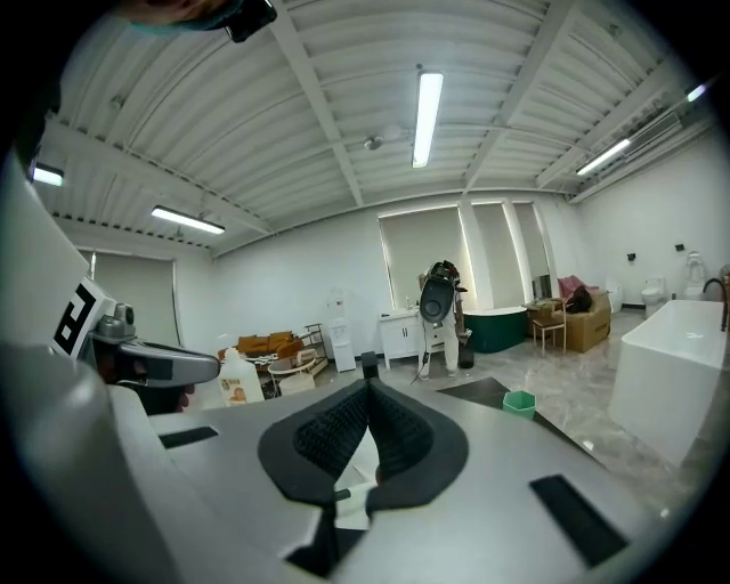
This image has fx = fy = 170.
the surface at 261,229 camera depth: 3.17 metres
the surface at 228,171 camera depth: 1.71 metres
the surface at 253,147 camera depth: 1.51 metres
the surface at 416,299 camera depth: 3.28 metres
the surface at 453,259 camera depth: 3.26 metres
